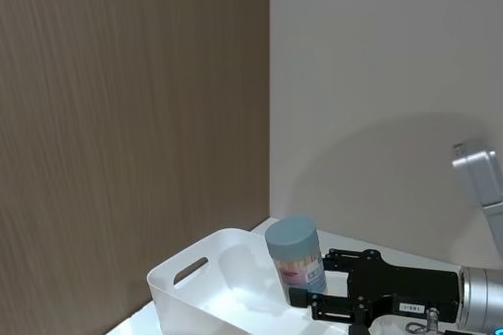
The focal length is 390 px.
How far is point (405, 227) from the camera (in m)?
0.759
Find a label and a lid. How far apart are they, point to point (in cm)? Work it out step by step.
Label: pixel (405, 306), depth: about 34.8 cm
Lid: pixel (292, 237), depth: about 35.5 cm
Offset in the image plane: about 11.9 cm
Depth offset = 35.5 - 34.8 = 0.7 cm
Total distance = sqrt(offset in the image plane^2 + depth offset^2) = sqrt(11.9^2 + 0.7^2) = 11.9 cm
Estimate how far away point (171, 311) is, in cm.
51.5
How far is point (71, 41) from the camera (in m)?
0.454
